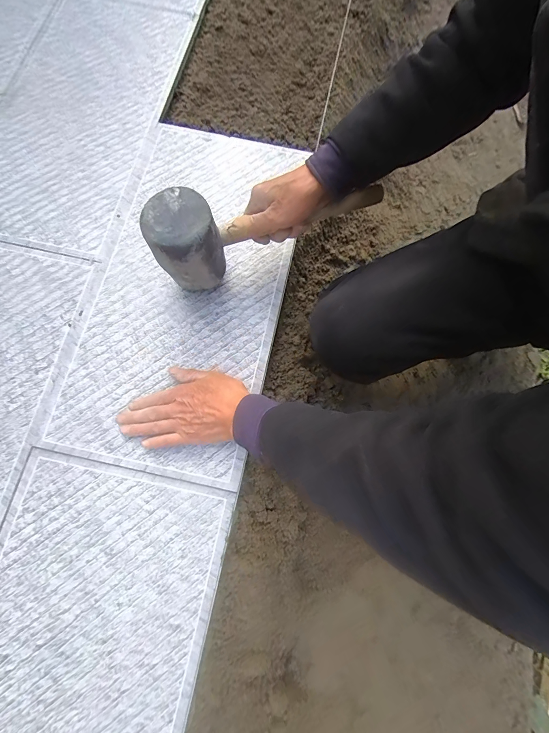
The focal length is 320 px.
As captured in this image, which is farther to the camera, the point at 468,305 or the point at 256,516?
the point at 256,516

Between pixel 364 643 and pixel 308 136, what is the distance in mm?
928

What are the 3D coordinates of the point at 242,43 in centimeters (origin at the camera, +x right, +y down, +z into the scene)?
(-6.6, -67.4, 67.8)

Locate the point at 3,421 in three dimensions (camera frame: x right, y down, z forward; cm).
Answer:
(-39.0, 7.9, 46.8)

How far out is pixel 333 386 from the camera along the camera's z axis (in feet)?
1.917

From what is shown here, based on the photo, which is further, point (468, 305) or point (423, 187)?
point (423, 187)

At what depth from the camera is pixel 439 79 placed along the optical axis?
33.0cm

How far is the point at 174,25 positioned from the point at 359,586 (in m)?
1.149

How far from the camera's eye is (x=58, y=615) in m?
0.414

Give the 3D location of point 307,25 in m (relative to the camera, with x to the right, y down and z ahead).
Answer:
(0.072, -0.732, 0.699)

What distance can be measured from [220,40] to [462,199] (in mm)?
646

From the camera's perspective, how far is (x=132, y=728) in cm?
39.0

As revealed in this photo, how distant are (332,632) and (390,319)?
529 millimetres

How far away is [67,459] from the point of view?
45.8 centimetres

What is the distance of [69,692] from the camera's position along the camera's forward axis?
39.6cm

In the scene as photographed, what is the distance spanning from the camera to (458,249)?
392 millimetres

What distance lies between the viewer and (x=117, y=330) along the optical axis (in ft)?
1.648

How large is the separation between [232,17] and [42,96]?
429mm

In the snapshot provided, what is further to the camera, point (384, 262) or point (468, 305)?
point (384, 262)

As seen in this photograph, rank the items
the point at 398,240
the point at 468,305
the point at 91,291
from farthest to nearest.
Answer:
the point at 398,240
the point at 91,291
the point at 468,305

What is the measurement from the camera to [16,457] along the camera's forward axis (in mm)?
457

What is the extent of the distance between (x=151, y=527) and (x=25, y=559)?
0.164 m

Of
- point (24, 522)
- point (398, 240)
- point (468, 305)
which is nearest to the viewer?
point (468, 305)
